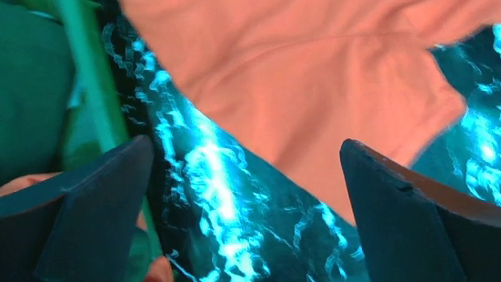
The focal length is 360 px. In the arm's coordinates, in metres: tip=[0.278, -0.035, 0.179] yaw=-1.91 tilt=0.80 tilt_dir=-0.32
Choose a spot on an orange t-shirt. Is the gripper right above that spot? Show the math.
Orange t-shirt: at (292, 1)
Where the gripper would land: (251, 110)
Offset right in the picture ≈ 0.033 m
Offset up in the picture ≈ 0.095 m
Picture right, in the arm's axes = (cos(yaw), sin(yaw)) = (cos(-1.91), sin(-1.91)) = (-0.333, -0.943)
Picture up, in the arm's axes = (-sin(yaw), cos(yaw)) = (0.943, -0.333)
Move = offset right · picture right + offset up · picture up = 0.033 · (-0.333, -0.943) + 0.095 · (0.943, -0.333) = (0.079, -0.063) m
Target = tip + move = (0.278, -0.035) + (0.079, -0.063) = (0.357, -0.098) m
Distance to move = √(0.079² + (-0.063)²) = 0.101 m
Lined up (within 0.02 m)? 0.101 ≥ 0.02, so no
